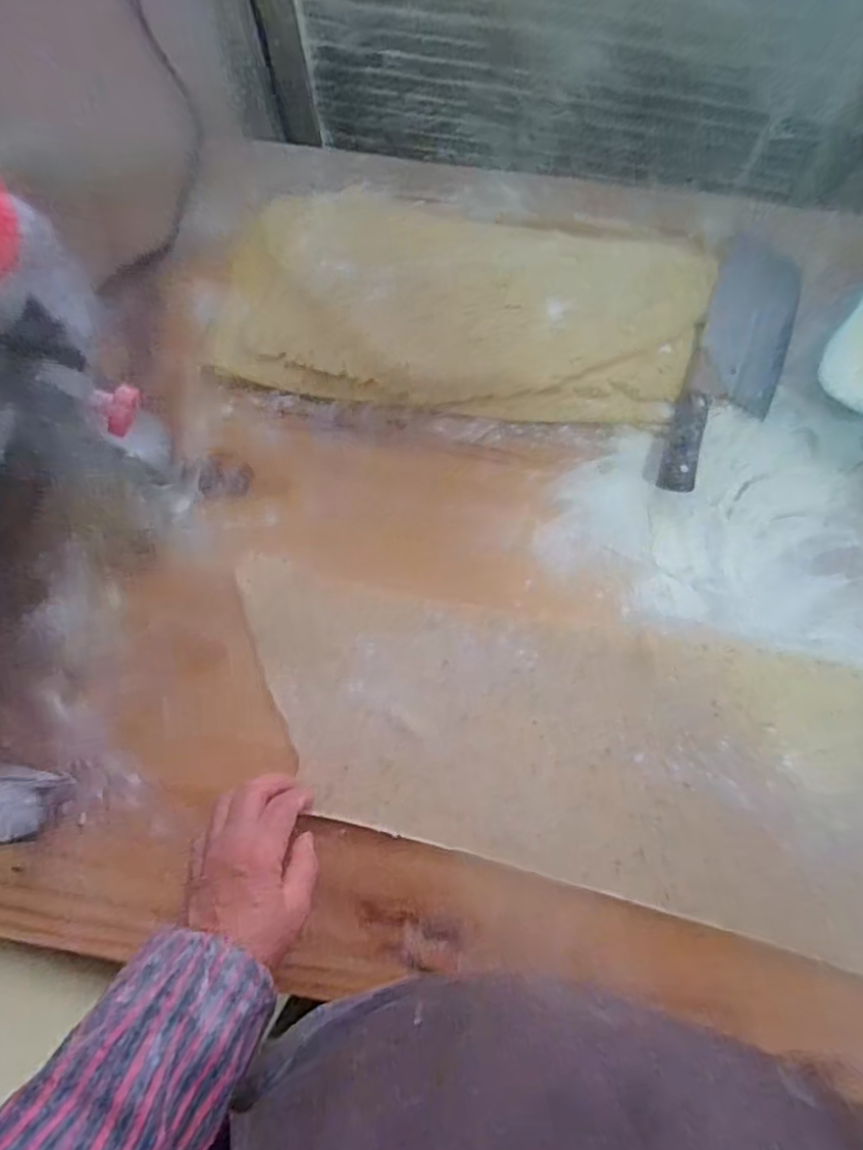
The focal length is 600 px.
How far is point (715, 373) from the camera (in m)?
0.539
